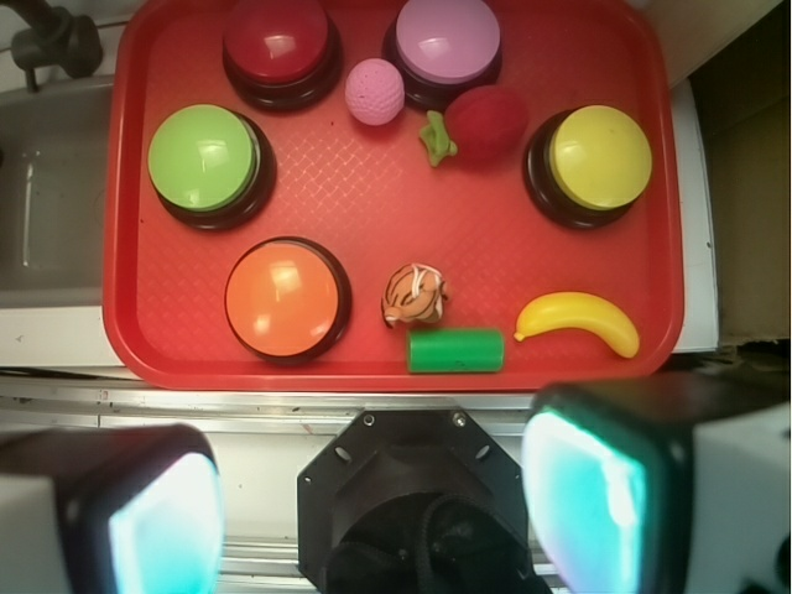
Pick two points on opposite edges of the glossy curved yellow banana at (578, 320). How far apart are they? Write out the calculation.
True size ≈ 8.1 cm
Endpoints: (520, 311), (636, 330)
Size in the image = √((636 - 520)² + (330 - 311)²) = 118 px
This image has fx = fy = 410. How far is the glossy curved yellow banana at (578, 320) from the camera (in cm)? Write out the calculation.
Distance = focal length · true size / size in the image = 410 · 8.1 / 118 = 28.1 cm
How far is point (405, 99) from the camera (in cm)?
28.8
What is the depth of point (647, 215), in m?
0.295
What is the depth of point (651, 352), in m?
0.280
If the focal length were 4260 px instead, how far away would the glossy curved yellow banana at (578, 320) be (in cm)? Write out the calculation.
Distance = focal length · true size / size in the image = 4260 · 8.1 / 118 = 292.4 cm
